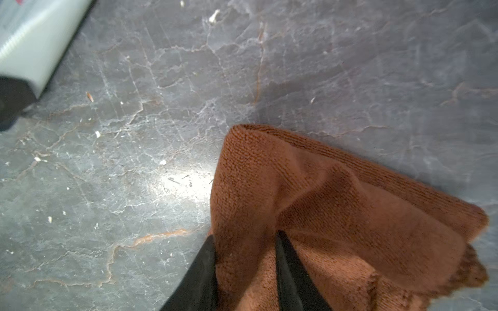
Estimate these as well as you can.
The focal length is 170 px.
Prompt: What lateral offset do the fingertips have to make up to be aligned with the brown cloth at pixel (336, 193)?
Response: right by 5.3 cm

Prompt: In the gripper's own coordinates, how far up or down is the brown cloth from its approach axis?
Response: up by 2.1 cm

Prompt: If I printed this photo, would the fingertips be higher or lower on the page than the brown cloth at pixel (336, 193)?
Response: lower

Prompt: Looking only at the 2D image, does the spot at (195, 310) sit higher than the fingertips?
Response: no

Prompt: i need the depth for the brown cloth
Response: 10.3 cm

